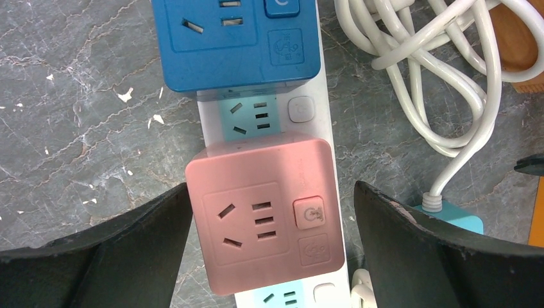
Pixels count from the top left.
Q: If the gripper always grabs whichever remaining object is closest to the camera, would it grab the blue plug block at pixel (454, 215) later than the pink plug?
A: yes
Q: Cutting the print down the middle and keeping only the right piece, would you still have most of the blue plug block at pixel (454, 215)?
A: yes
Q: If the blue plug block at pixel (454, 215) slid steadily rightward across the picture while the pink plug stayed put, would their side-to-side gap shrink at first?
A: no
